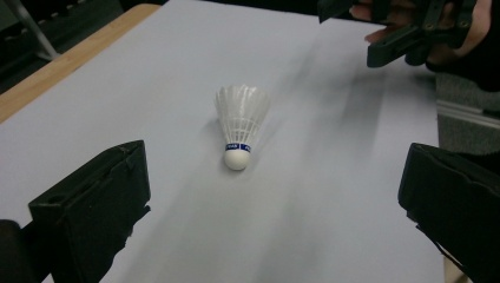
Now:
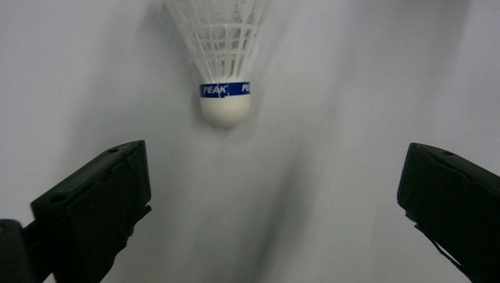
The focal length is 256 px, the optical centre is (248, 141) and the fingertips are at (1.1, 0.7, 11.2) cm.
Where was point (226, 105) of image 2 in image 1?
[237, 153]
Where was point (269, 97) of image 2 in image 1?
[262, 161]
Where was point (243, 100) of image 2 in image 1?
[245, 153]
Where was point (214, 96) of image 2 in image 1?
[231, 148]
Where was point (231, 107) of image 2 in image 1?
[239, 155]
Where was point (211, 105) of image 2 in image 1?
[229, 153]
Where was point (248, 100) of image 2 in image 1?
[248, 154]
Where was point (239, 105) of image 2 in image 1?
[243, 154]
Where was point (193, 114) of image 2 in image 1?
[219, 166]
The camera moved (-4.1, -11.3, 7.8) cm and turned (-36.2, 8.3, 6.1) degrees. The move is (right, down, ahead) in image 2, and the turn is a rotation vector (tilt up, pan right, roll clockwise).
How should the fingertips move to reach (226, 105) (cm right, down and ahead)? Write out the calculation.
Same point in image 1: (237, 153)
Lens distortion: small
Without the rotation = (237, 153) rotated by (36.2, -8.3, -6.1) degrees = (183, -26)
Disparity in y = -26 - 105 = -131 px
Pixels from centre = -26 - 141 = -167 px
Depth = (focal length × move down - pixels from centre × move ahead) / disparity = (256 × (-11.3) - (-167) × 7.8) / (-131) = (-2892.8 - (-1302.6)) / (-131) = -1590.2 / (-131) = 12.1 cm
Right of the camera = (x - centre x) × depth / focal length = (226 - 248) × 12.1 / 256 = -1.0 cm
Down from the camera = (y - centre y) × depth / focal length = (105 - 141) × 12.1 / 256 = -1.7 cm
Offset = (right, down, depth) - fingertips = (-1.0, -1.7, 12.1) - (1.1, 0.7, 11.2) = (-2.1, -2.4, 0.9) cm
Between the fingers? no
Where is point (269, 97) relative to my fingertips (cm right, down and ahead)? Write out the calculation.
Same point in image 1: (262, 161)
Lens distortion: small
Without the rotation = (262, 161) rotated by (36.2, -8.3, -6.1) degrees = (215, -17)
Disparity in y = -17 - 97 = -114 px
Pixels from centre = -17 - 141 = -158 px
Depth = (focal length × move down - pixels from centre × move ahead) / disparity = (256 × (-11.3) - (-158) × 7.8) / (-114) = (-2892.8 - (-1232.4)) / (-114) = -1660.4 / (-114) = 14.6 cm
Right of the camera = (x - centre x) × depth / focal length = (269 - 248) × 14.6 / 256 = 1.2 cm
Down from the camera = (y - centre y) × depth / focal length = (97 - 141) × 14.6 / 256 = -2.5 cm
Offset = (right, down, depth) - fingertips = (1.2, -2.5, 14.6) - (1.1, 0.7, 11.2) = (0.1, -3.2, 3.4) cm
Between the fingers? no
